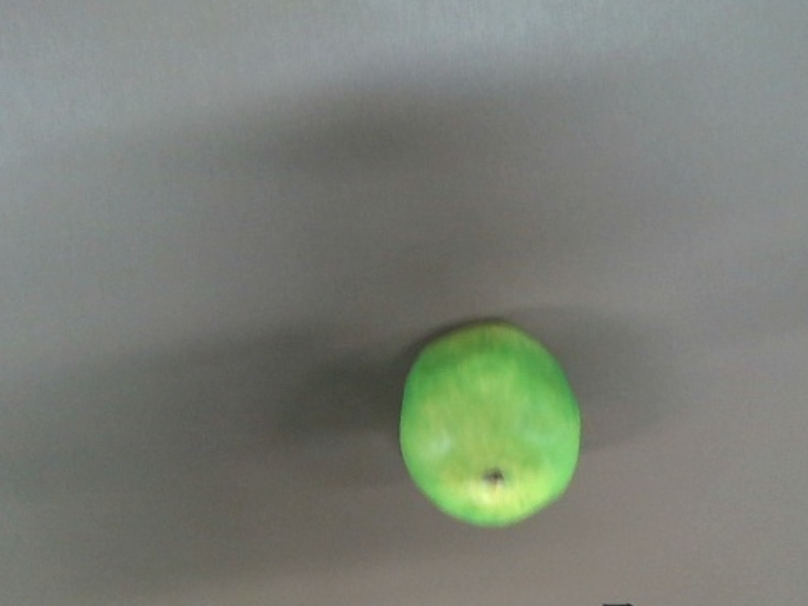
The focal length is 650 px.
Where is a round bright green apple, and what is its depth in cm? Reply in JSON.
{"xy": [489, 426], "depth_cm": 24.9}
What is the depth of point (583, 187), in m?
0.268
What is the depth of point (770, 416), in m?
0.316
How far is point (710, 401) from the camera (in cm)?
31.3
